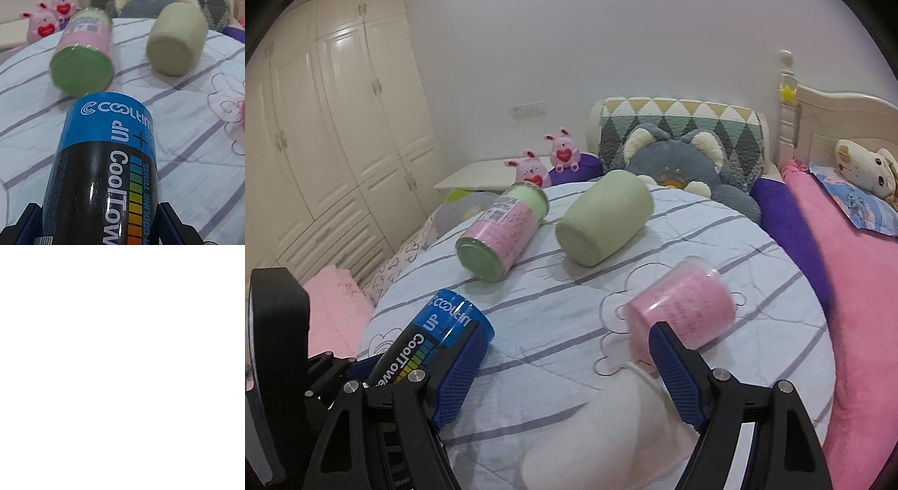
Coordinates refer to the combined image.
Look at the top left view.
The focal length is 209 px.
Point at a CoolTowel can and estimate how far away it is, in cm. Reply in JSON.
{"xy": [102, 193], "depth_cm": 8.5}
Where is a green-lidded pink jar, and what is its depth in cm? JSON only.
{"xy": [83, 55], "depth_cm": 17.2}
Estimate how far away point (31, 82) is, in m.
0.24
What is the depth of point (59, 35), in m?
0.32
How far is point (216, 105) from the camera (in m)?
0.20
